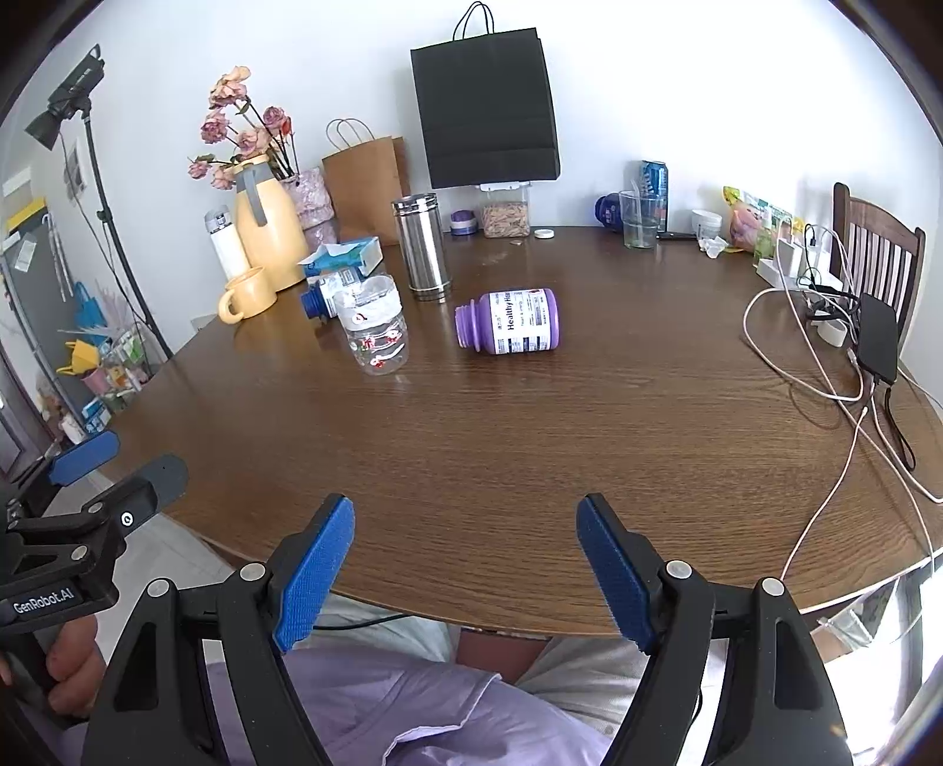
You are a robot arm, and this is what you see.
So how long's the purple-lidded bottle seen at column 508, row 320?
(A) 101 millimeters
(B) 219 millimeters
(A) 101 millimeters
Jaw opening for the purple-lidded bottle seen at column 508, row 320?
(A) 61 millimeters
(B) 86 millimeters
(A) 61 millimeters
Next: the steel tumbler seen at column 417, row 211 or the yellow mug seen at column 250, row 293, which is closer to the camera?
(A) the yellow mug
(B) the steel tumbler
(B) the steel tumbler
